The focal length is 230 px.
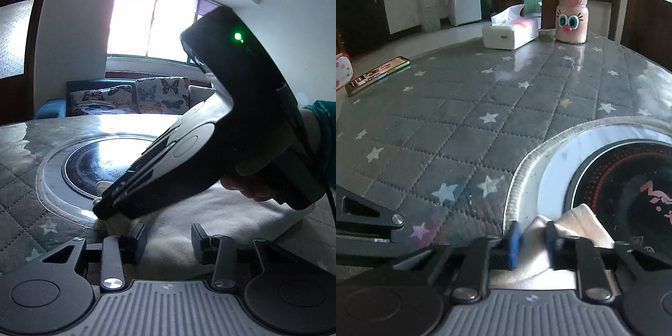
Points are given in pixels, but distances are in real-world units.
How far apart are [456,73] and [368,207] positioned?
34.3cm

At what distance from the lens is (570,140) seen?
0.841 ft

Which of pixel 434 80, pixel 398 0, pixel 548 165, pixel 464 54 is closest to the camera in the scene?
pixel 548 165

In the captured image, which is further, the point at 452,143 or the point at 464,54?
the point at 464,54

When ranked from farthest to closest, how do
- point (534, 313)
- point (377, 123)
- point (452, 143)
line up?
point (377, 123), point (452, 143), point (534, 313)

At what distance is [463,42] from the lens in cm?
53.8

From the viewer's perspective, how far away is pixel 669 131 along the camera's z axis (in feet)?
0.847

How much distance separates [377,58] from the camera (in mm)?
2771

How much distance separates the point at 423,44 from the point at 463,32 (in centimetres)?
65.8

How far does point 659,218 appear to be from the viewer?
179 millimetres

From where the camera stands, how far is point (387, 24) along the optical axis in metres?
3.107

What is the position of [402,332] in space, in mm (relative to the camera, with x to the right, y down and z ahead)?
(-24, 36, 37)

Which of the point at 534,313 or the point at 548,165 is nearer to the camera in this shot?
the point at 534,313

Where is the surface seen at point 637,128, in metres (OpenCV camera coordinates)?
(0.178, -0.055, 0.265)

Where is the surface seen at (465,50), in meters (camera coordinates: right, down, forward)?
(-0.097, -0.279, 0.486)

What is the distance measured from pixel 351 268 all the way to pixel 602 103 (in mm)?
374

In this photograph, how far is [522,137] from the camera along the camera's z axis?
0.853ft

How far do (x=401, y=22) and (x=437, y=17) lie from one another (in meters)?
0.682

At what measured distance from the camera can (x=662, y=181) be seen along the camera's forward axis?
206 mm

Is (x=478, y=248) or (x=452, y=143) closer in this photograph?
(x=478, y=248)

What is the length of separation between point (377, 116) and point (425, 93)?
90 mm

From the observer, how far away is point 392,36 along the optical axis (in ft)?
10.884

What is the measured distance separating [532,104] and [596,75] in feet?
0.529
